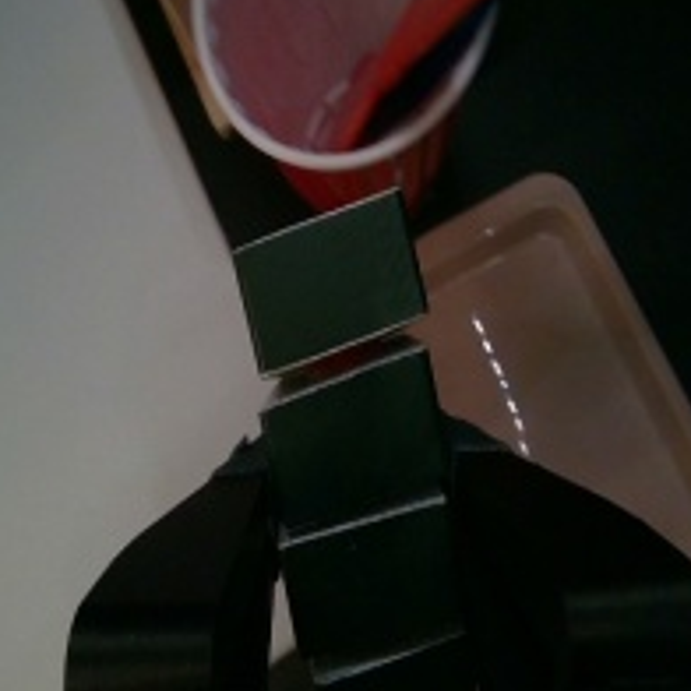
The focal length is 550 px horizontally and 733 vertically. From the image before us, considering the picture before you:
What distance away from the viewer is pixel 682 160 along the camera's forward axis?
259 millimetres

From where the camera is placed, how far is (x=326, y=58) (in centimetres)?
26.7

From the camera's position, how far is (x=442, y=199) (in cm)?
27.5

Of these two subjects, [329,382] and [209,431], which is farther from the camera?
[209,431]

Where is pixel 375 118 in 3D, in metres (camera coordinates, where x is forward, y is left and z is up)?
(0.181, -0.010, 0.055)

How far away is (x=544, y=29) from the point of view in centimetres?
28.1

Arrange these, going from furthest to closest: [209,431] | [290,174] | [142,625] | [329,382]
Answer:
[209,431]
[290,174]
[329,382]
[142,625]

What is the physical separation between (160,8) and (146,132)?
58 mm

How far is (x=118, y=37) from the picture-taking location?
0.320 meters

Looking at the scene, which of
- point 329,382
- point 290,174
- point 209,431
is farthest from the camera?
point 209,431

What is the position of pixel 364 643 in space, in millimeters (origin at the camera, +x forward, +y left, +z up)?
(102, -4, -42)

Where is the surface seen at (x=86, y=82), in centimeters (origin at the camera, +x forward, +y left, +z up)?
(31.9, 15.0, 11.4)

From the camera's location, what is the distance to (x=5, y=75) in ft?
1.082

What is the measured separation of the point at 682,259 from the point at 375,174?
15.4cm

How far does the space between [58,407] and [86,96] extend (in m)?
0.135

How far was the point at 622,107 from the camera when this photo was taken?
268mm

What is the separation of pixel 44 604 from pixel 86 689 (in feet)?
0.810

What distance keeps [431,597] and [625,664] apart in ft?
0.122

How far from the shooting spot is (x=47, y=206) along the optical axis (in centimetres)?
31.0

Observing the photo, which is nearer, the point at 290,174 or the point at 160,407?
the point at 290,174

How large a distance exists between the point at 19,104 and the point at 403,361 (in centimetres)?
32.2

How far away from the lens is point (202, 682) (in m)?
0.068

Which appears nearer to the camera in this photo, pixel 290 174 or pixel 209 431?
pixel 290 174
